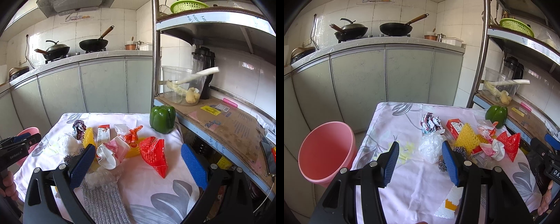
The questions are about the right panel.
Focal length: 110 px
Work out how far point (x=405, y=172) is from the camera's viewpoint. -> It's about 20.0 cm away.
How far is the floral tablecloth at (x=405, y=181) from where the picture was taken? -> The camera is 18.2 cm from the floral tablecloth at (x=405, y=181).
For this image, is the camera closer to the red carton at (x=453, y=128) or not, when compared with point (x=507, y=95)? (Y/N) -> Y
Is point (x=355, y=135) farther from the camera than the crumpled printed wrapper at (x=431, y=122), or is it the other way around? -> I'd go with point (x=355, y=135).
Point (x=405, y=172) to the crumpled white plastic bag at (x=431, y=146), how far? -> The distance is about 7.6 cm.
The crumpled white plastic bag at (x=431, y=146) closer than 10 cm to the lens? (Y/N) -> N
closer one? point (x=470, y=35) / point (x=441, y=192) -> That would be point (x=441, y=192).
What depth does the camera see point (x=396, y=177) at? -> Roughly 18.6 cm from the viewpoint.
